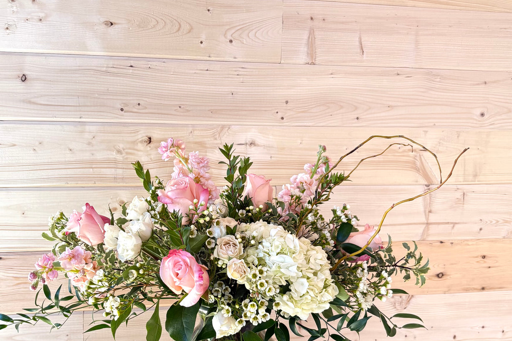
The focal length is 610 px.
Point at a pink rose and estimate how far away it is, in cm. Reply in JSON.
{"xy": [184, 275], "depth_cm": 80.7}
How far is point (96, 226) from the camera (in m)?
0.890
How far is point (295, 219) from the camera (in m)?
0.942
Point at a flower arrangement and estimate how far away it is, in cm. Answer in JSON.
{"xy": [229, 266], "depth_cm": 84.2}
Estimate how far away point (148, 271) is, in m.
0.893
